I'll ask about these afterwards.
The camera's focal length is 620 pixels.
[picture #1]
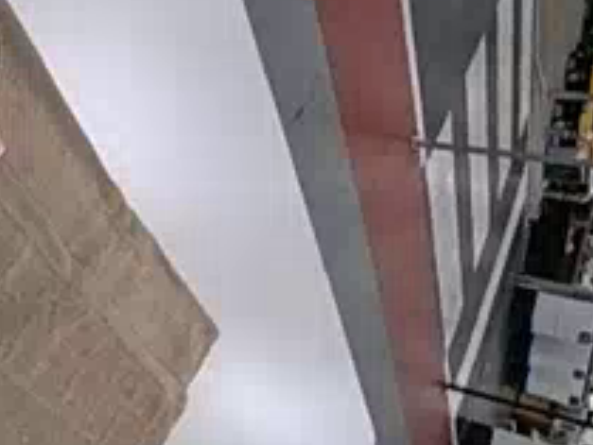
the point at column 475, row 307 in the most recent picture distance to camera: 6.19 meters
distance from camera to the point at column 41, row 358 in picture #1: 0.33 meters
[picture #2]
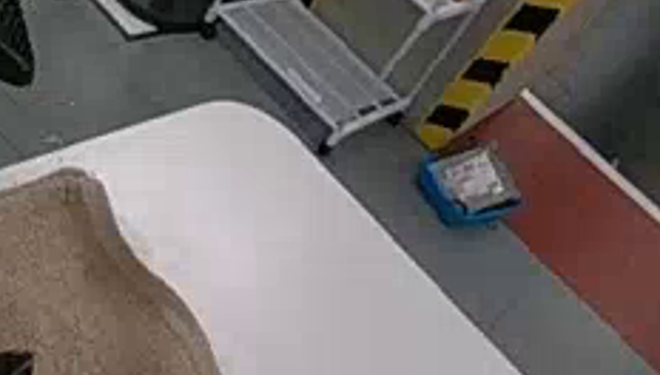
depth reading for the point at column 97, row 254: 0.23 meters
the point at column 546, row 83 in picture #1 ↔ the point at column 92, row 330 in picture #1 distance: 7.76 meters
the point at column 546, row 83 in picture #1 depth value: 7.33 meters
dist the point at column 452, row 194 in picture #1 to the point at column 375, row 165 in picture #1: 1.62 meters
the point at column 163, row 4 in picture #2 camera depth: 1.80 meters
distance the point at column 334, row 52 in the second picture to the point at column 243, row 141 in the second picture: 1.72 meters
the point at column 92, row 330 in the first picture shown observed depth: 0.36 meters
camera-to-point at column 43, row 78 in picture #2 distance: 1.42 meters
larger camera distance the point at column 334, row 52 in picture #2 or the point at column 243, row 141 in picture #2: the point at column 334, row 52 in picture #2
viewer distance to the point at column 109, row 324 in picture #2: 0.22 meters
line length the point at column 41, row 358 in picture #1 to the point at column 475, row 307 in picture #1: 6.20 meters
